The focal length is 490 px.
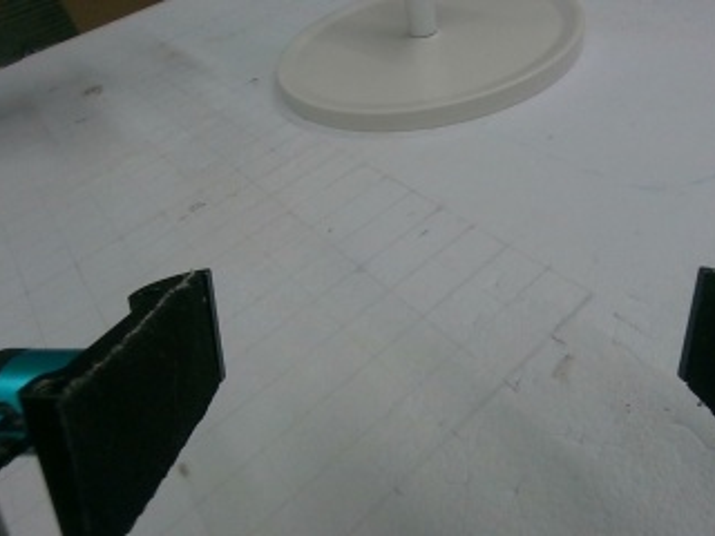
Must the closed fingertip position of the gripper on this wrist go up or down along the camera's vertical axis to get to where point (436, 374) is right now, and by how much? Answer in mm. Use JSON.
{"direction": "down", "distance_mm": 29}

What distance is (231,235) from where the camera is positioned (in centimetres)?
24.1

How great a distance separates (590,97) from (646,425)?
0.614ft

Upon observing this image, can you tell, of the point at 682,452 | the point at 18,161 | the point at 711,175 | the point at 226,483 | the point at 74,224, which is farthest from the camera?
the point at 18,161

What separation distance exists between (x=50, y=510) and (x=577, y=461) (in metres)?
0.16

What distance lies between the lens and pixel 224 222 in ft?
0.82

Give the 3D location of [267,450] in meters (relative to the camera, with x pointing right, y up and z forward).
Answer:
(-0.029, -0.058, 0.158)

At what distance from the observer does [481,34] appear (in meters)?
0.31

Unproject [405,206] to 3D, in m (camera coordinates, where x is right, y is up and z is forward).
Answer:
(0.023, 0.029, 0.225)

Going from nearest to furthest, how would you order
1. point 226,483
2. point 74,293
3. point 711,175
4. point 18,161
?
point 226,483 < point 711,175 < point 74,293 < point 18,161

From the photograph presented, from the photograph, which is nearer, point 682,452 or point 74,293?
point 682,452

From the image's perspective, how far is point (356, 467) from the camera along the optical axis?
0.15 meters

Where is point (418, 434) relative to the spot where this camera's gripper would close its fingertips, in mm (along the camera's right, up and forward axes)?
(1, -45, 37)

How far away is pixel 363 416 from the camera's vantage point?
158 mm

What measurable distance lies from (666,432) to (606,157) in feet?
0.44

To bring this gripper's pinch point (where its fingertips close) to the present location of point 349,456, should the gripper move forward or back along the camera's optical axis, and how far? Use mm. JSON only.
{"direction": "forward", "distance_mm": 38}

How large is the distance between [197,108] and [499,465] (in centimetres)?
31.6

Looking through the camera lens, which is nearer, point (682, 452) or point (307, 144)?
point (682, 452)

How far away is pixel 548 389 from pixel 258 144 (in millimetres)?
222

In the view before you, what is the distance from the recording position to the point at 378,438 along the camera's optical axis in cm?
15.1

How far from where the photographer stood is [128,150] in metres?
0.33

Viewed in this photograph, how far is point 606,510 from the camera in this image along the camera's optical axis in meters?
0.12

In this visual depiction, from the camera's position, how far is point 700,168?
19.7 cm

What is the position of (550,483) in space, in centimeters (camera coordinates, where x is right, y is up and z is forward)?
(5.3, -6.0, 12.9)

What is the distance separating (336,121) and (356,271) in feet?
0.40

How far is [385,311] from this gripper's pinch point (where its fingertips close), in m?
0.07

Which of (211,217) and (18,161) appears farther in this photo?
(18,161)
